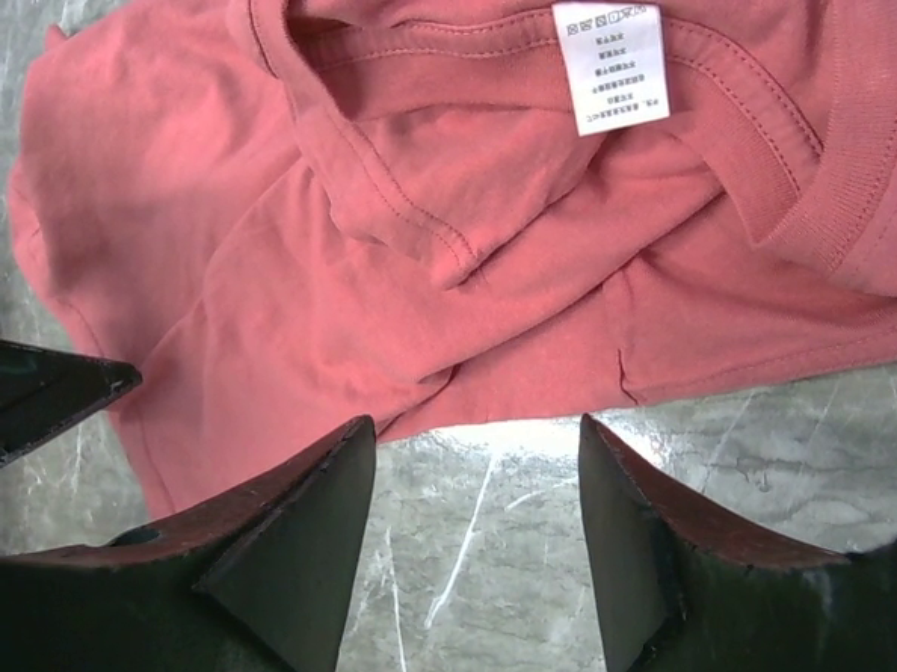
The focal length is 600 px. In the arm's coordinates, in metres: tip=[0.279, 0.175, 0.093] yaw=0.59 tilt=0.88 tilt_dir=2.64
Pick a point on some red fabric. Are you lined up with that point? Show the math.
Red fabric: pixel (367, 219)
Where the gripper would land if it went straight down: (581, 390)
Gap right in the image ≈ -0.068 m
Gap up in the image ≈ 0.061 m
Image right, in the arm's axes = (cos(yaw), sin(yaw)) = (cos(0.59), sin(0.59)) = (0.831, 0.556)
Image up, in the arm's axes = (-sin(yaw), cos(yaw)) = (-0.556, 0.831)
Move = gap right × image right + gap up × image up = -0.068 × (0.831, 0.556) + 0.061 × (-0.556, 0.831) = (-0.090, 0.013) m
New position = tip + move = (0.279, 0.175) + (-0.090, 0.013) = (0.189, 0.188) m
Distance to move = √((-0.090)² + 0.013²) = 0.091 m
Lined up (within 0.02 m)? 0.091 ≥ 0.02, so no
